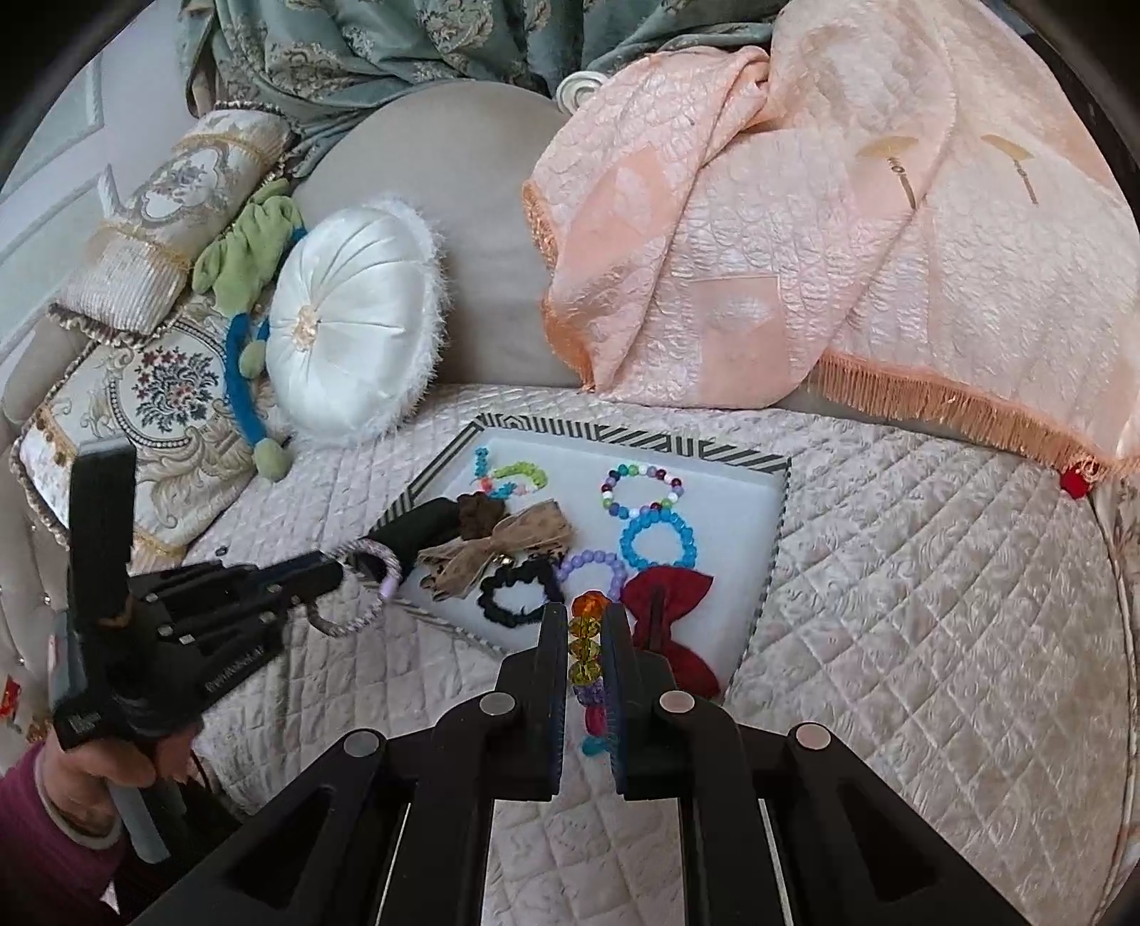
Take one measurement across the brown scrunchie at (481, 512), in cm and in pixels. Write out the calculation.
Real size ≈ 4.3 cm
Opposite edges: (459, 518), (506, 513)
Size in pixels = √((506 − 459)² + (518 − 513)²) = 47 px
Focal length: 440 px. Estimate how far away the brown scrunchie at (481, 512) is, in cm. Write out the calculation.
Distance = focal length × real size / size in pixels = 440 × 4.3 / 47 = 40.3 cm
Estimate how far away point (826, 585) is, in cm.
28.0
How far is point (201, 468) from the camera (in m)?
0.529
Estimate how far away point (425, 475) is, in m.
0.427
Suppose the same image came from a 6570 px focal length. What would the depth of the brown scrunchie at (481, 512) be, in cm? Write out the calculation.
Distance = focal length × real size / size in pixels = 6570 × 4.3 / 47 = 601.1 cm
